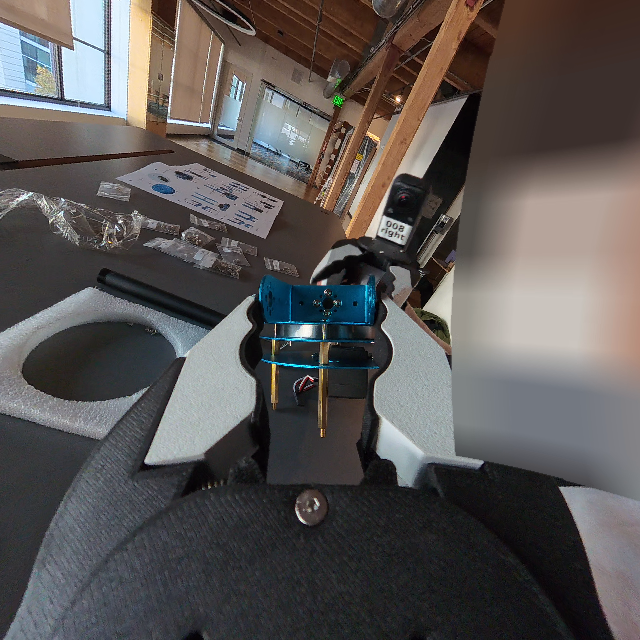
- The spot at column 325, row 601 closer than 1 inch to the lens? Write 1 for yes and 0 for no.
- 0
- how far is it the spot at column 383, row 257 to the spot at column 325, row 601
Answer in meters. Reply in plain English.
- The actual distance between the spot at column 383, row 257 and the spot at column 325, row 601 is close to 0.315 meters.
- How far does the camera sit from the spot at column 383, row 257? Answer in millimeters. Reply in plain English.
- The z-distance from the camera to the spot at column 383, row 257 is 322 millimeters.
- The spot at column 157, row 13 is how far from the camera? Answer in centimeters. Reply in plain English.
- The camera is separated from the spot at column 157, row 13 by 466.0 centimeters.
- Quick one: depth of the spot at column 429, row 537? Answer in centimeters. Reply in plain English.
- The spot at column 429, row 537 lies at roughly 4.6 centimeters from the camera.
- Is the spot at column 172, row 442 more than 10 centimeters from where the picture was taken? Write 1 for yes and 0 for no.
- 0
